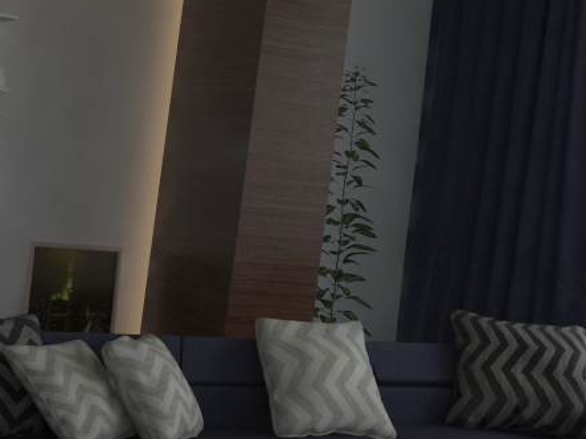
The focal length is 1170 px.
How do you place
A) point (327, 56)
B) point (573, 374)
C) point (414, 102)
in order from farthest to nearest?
point (414, 102) > point (327, 56) > point (573, 374)

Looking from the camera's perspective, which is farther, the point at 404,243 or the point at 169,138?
the point at 404,243

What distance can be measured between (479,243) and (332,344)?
221 cm

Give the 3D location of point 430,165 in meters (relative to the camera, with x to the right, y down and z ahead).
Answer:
(0.82, -0.32, 6.92)

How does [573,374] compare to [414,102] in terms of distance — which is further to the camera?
[414,102]

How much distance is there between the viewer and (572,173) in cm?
583

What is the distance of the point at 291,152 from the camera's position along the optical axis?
5.52 m

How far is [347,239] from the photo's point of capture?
21.1 feet

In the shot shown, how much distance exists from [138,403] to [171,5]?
10.1ft

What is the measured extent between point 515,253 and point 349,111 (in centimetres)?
135

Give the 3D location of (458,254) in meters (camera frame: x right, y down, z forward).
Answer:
(0.93, 0.19, 6.61)

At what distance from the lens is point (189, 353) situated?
14.2ft

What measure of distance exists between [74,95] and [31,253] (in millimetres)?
848

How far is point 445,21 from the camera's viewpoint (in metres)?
6.86

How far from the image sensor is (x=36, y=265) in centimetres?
619

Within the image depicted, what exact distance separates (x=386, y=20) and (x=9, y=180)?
2384 millimetres

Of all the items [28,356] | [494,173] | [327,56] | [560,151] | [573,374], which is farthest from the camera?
[494,173]

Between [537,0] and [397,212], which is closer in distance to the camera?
[537,0]

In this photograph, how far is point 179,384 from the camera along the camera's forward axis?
4028mm

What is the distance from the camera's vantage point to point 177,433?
3917 millimetres

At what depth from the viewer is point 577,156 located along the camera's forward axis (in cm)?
583

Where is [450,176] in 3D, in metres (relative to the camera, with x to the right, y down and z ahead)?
(0.91, -0.25, 6.73)

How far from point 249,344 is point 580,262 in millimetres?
2085
